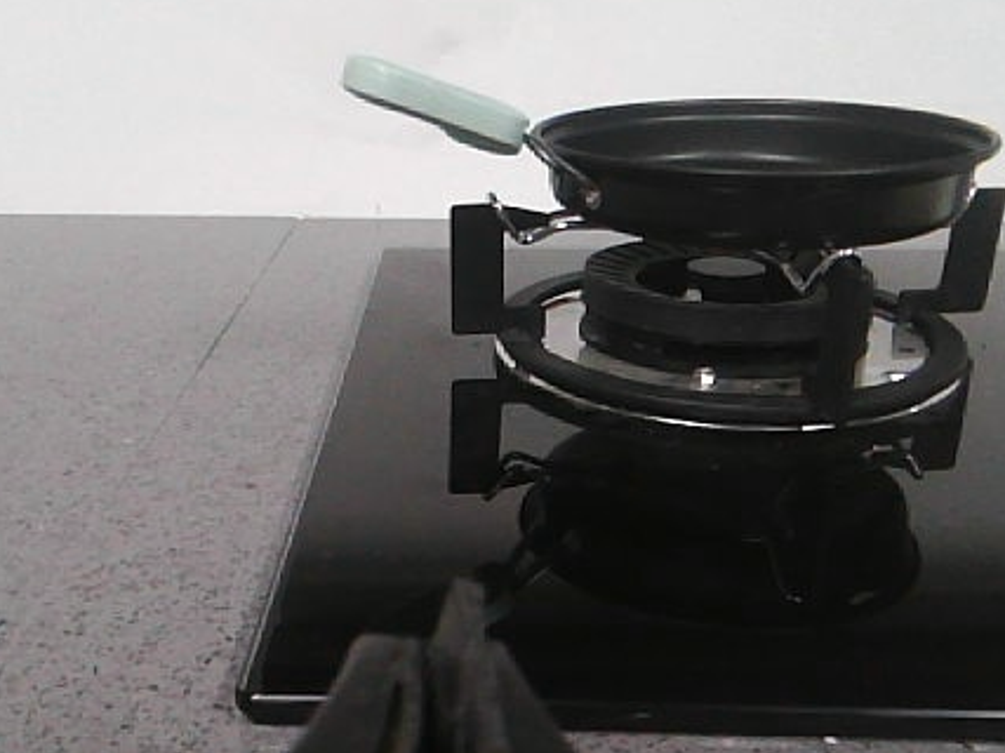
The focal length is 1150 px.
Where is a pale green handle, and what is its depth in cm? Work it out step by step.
Pixel: (469, 116)
Edge pixels: (345, 72), (524, 137)
Apparent size = √((524 - 345)² + (137 - 72)²) = 190 px
Physical size ≈ 6.1 cm
Depth = focal length × physical size / apparent size = 1150 × 6.1 / 190 = 36.9 cm
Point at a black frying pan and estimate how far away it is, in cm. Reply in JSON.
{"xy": [636, 182], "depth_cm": 36.4}
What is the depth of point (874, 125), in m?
0.47
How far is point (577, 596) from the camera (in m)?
0.30
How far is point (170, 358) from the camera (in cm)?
47.6
